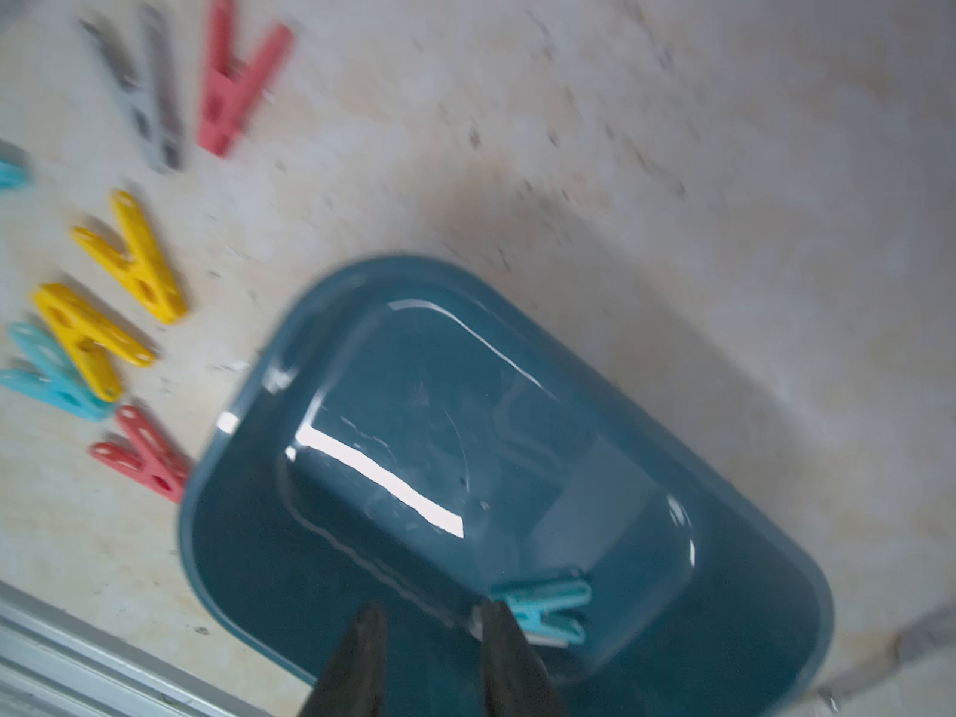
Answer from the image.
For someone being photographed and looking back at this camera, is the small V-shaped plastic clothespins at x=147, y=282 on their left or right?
right
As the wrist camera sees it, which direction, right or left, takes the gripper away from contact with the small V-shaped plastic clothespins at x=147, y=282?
right
